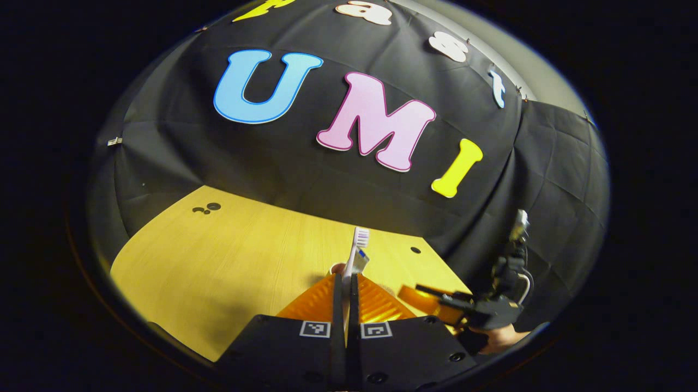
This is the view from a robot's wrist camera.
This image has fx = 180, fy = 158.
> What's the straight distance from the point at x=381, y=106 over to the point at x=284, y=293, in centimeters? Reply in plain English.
distance from the point at x=381, y=106 to the point at x=284, y=293 is roughly 64.2 centimeters
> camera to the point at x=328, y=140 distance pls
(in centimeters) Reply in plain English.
From the viewpoint of this photo, the point at x=328, y=140 is 52.1 centimeters away.
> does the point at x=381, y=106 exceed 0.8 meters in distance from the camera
No.
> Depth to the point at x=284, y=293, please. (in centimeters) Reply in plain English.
The z-distance from the camera to the point at x=284, y=293 is 31.6 centimeters.
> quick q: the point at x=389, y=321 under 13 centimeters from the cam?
Yes.
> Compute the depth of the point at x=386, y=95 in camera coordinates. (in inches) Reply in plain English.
Looking through the camera, the point at x=386, y=95 is about 17.8 inches away.
